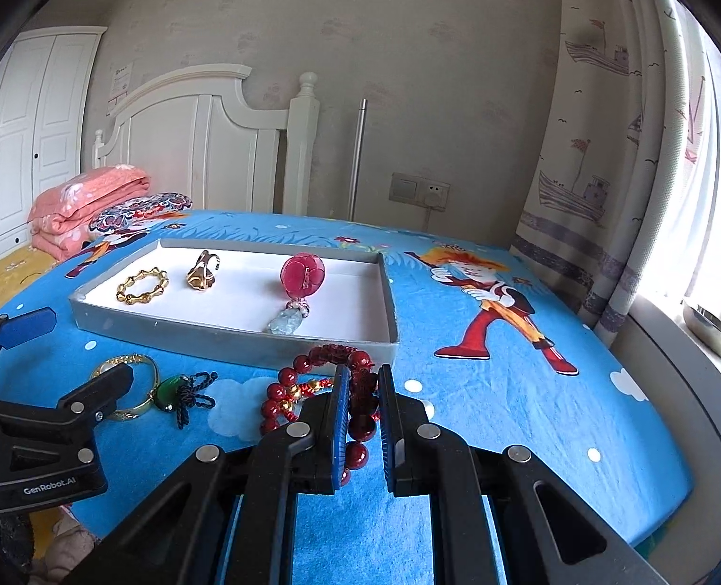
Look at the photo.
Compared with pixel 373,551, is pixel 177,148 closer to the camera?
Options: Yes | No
No

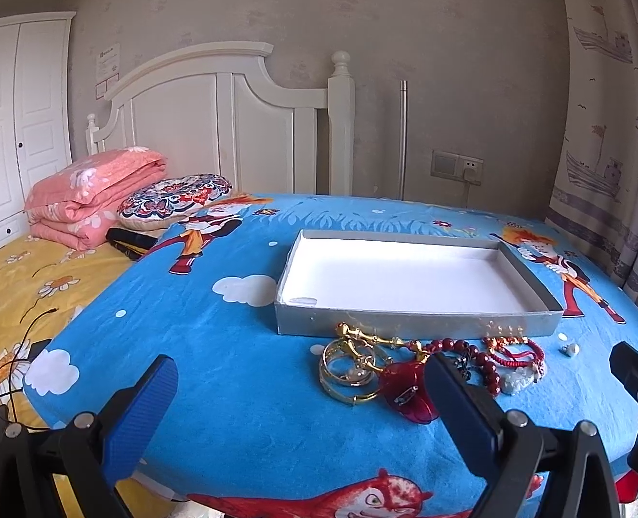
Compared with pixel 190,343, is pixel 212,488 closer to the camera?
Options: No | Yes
Yes

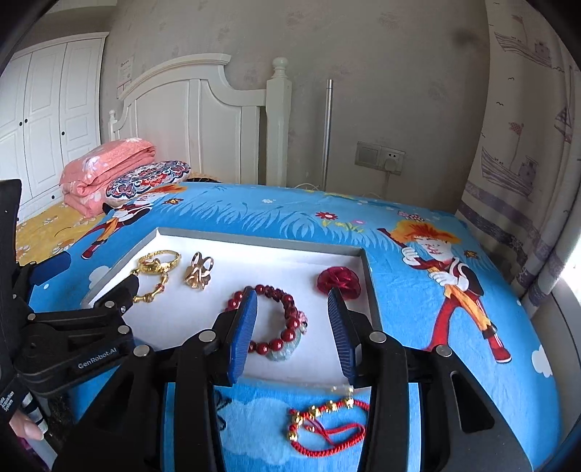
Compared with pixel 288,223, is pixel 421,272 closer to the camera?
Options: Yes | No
Yes

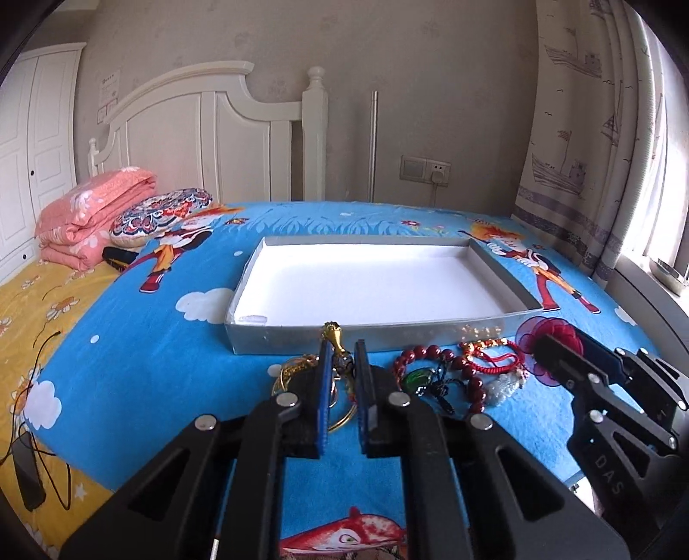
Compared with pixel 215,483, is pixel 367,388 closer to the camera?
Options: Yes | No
No

